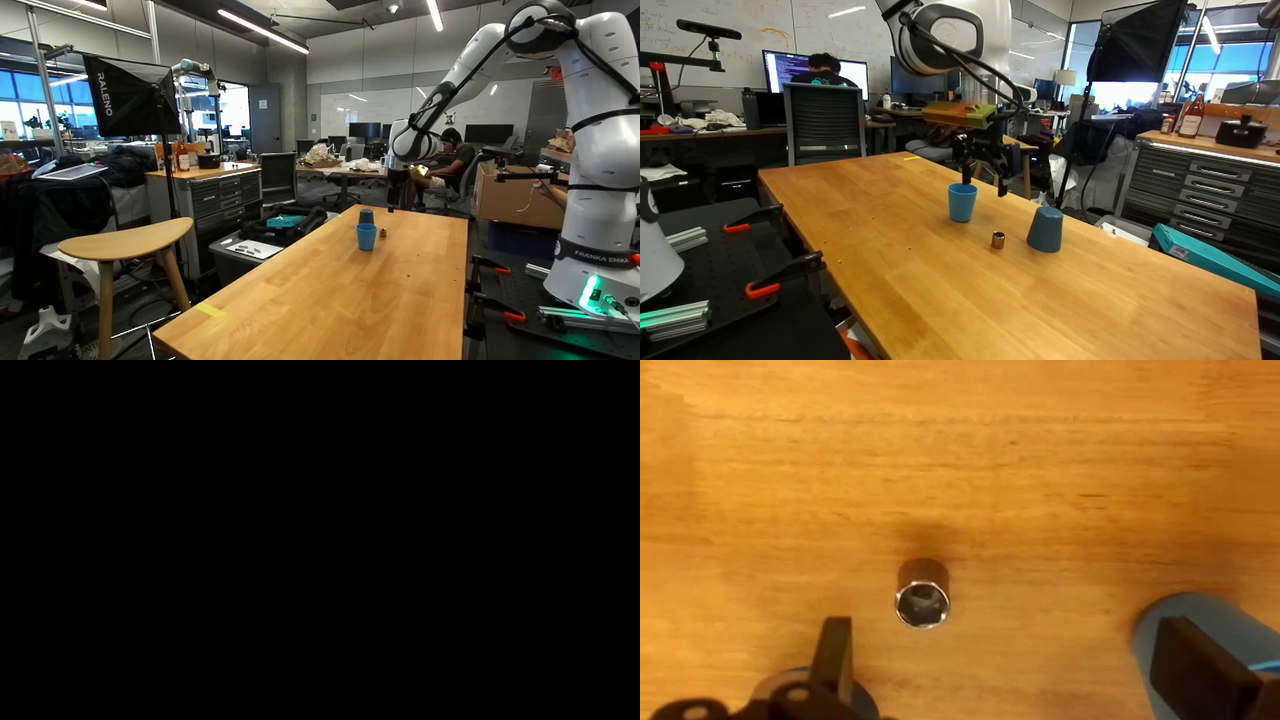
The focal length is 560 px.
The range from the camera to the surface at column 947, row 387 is twenty-seven centimetres.
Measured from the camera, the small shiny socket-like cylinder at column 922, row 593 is twenty-seven centimetres away.
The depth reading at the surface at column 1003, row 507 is twenty-nine centimetres.
